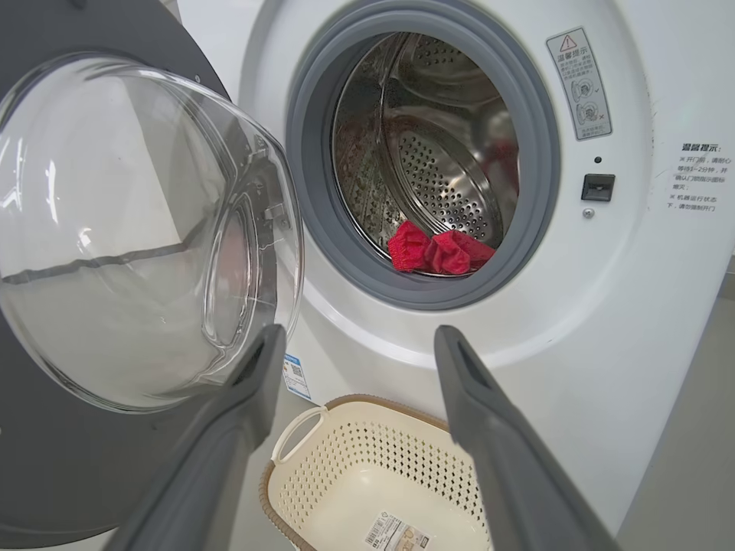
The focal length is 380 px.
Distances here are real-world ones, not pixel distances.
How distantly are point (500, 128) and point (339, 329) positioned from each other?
1.513 ft

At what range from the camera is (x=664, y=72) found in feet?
0.859

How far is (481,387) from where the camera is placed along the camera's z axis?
8.4 cm

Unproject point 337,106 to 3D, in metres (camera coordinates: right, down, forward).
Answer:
(-0.042, -0.224, 0.517)

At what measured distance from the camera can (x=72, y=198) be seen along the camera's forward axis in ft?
0.700

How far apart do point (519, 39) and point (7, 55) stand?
35.1 cm

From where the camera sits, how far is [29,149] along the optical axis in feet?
0.662

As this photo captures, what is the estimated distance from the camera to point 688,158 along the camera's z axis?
0.272m

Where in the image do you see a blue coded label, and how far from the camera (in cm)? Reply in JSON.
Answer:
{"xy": [295, 376], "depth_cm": 73.1}

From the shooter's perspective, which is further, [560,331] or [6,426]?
[560,331]

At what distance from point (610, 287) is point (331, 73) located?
1.214 feet

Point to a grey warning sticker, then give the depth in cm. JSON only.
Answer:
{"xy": [578, 82], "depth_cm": 30.7}

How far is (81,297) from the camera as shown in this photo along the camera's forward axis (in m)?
0.214

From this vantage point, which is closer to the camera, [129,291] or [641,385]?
[129,291]

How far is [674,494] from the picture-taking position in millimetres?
534

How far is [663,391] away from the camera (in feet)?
1.127

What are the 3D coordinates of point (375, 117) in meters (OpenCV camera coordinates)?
(0.013, -0.323, 0.798)

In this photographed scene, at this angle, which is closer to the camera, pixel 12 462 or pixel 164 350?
pixel 12 462

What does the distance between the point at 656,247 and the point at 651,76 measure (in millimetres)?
123
